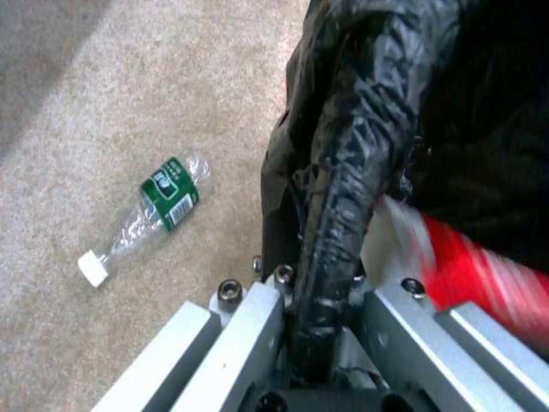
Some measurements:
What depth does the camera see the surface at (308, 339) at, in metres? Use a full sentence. Relative to the camera, the surface at (308, 339) sits at a depth of 0.084 metres.
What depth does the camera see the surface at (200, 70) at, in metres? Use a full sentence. Relative to the camera, the surface at (200, 70) sits at a depth of 0.493 metres.
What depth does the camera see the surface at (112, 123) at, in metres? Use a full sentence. Relative to the camera, the surface at (112, 123) sits at a depth of 0.426 metres.
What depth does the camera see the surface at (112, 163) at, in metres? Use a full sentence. Relative to the camera, the surface at (112, 163) sits at a depth of 0.405 metres.
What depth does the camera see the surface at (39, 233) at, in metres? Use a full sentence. Relative to the camera, the surface at (39, 233) sits at a depth of 0.353 metres.
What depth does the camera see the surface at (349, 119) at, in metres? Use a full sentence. Relative to the camera, the surface at (349, 119) sits at a depth of 0.079 metres.
